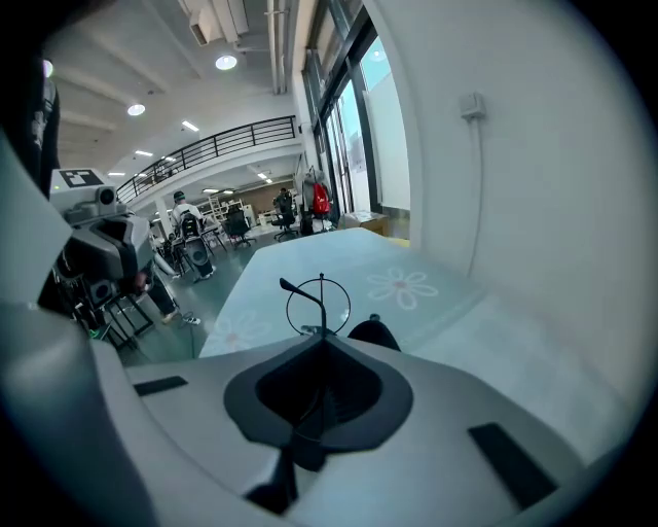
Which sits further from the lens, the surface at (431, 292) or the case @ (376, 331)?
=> My answer is the surface at (431, 292).
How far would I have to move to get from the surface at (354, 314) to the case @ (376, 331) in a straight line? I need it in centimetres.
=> About 8.6 centimetres, straight-line.
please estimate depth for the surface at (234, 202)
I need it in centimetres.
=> It's 463.9 centimetres away.
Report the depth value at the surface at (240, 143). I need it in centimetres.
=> Estimated at 360.9 centimetres.
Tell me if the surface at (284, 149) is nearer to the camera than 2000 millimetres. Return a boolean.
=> false
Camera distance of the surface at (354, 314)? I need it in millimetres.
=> Roughly 276 millimetres.
